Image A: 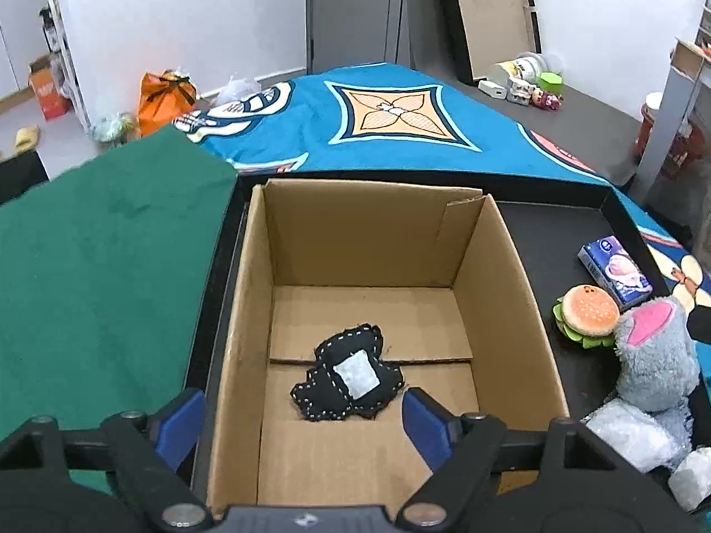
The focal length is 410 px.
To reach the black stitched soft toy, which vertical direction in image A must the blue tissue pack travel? down
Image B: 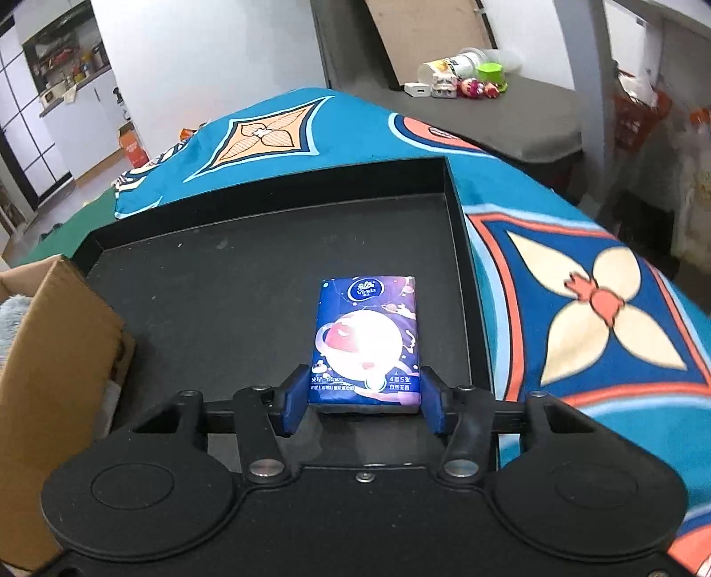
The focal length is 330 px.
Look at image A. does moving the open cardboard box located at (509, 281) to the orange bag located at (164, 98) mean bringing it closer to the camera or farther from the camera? farther
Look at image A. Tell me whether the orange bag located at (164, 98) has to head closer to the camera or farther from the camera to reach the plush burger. closer
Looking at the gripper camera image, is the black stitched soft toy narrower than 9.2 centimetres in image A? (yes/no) yes
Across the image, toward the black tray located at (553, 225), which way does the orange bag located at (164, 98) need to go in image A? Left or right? right
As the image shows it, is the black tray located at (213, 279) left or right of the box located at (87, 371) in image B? right
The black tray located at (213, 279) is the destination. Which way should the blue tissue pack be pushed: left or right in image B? left
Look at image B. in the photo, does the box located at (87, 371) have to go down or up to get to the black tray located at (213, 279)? up
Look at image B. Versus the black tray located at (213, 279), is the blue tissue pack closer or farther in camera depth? closer
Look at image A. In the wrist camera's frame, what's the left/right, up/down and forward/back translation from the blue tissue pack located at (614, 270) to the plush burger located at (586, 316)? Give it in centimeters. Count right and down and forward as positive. (-6.4, +3.8, -3.4)
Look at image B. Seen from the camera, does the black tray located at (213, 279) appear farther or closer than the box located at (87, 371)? farther
